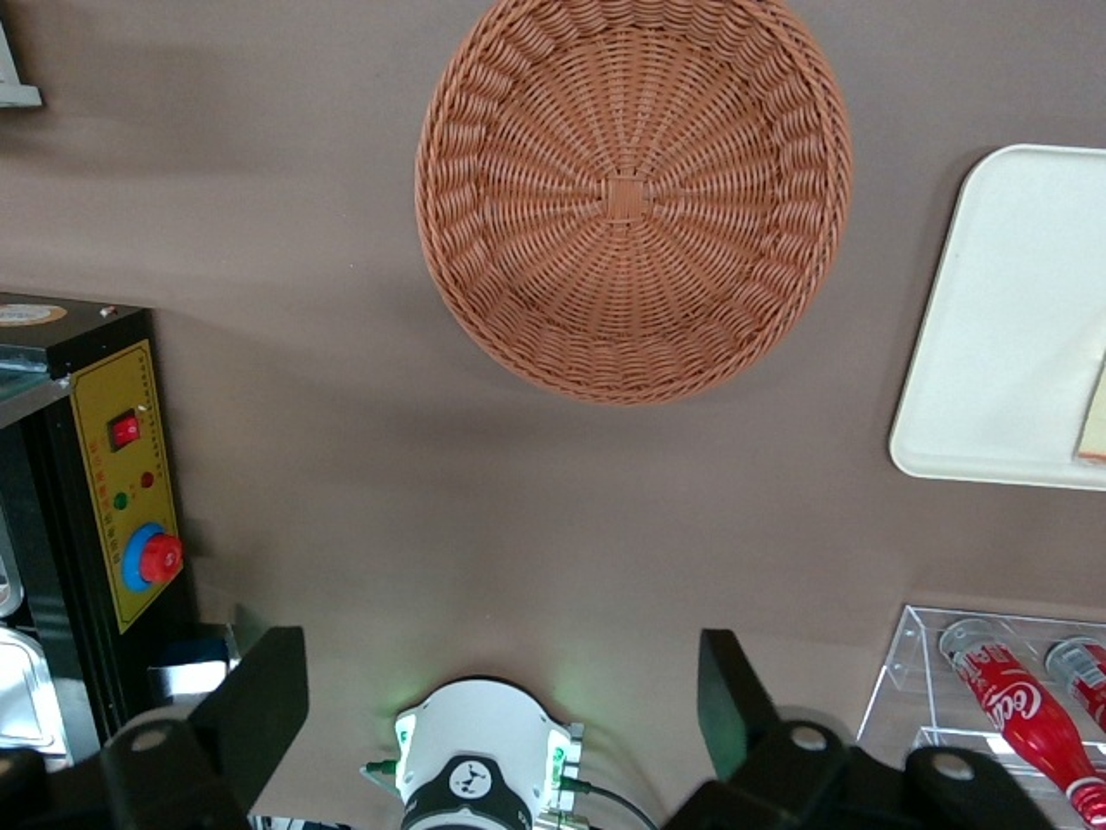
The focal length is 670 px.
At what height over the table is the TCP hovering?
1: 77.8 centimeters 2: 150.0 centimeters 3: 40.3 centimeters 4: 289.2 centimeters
3
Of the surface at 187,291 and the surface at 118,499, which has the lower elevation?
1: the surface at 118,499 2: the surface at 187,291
2
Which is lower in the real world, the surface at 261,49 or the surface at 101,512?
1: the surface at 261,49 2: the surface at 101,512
1
